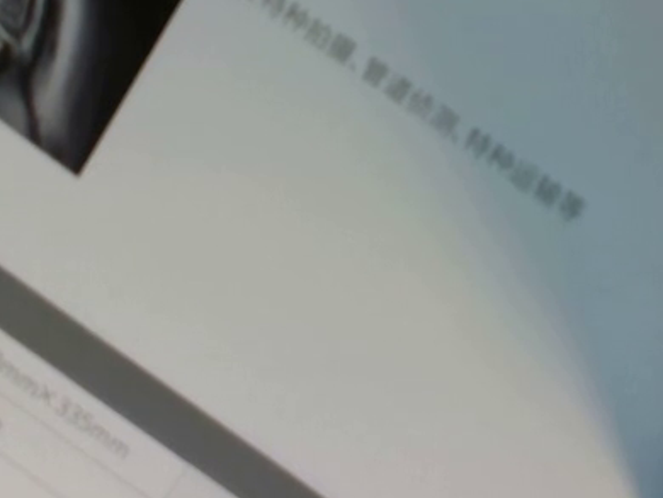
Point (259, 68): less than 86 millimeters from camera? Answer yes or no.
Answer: No
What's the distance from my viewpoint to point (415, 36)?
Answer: The camera is 122 millimeters from point (415, 36).
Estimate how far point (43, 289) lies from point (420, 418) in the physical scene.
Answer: My estimate is 53 millimeters.
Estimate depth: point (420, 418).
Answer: 128 millimeters from the camera.
